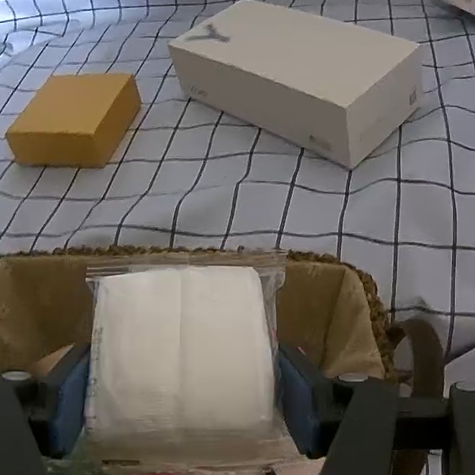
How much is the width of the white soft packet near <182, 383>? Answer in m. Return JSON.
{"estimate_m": 0.042}

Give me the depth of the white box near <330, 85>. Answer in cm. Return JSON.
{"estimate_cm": 31.8}

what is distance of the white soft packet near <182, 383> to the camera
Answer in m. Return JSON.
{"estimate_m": 0.116}

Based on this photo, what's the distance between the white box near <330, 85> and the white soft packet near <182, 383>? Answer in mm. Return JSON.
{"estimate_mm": 251}

